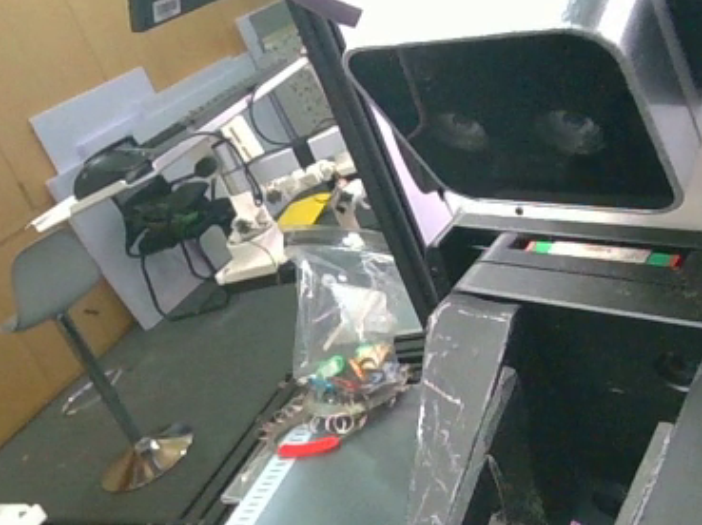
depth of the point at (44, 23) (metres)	3.720
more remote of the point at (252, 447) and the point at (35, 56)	point at (35, 56)
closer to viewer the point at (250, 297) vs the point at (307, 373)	point at (307, 373)
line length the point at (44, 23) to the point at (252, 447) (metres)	3.432
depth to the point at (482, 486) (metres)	0.124
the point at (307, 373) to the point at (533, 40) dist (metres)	0.915
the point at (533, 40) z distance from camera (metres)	0.091
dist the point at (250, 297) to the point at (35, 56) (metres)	1.594
